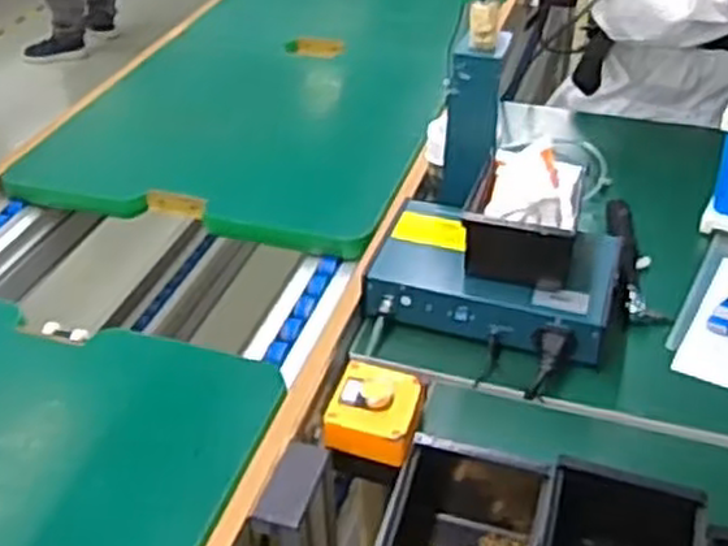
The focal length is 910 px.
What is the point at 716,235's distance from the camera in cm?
106.2

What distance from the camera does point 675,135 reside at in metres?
1.258

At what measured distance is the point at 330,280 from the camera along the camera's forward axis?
3.222ft

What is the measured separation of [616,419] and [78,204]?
0.699 metres

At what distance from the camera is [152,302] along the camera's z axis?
4.996ft

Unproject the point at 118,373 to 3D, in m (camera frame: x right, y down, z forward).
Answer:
(-0.225, 0.091, 0.834)

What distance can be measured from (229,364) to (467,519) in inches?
9.93

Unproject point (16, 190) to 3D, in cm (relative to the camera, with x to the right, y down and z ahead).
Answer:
(-43.8, -10.5, 111.7)

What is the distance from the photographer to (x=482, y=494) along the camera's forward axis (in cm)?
74.9

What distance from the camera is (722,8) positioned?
1.078 meters

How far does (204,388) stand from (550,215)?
358mm

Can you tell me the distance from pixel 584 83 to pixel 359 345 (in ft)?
2.077

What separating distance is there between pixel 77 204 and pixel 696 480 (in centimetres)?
77.3

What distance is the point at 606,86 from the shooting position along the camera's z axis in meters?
1.328

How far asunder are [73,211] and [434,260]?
502mm

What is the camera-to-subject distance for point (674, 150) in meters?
1.233

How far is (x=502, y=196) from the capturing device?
0.942m

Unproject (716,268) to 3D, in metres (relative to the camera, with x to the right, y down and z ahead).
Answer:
(0.380, -0.008, 1.022)
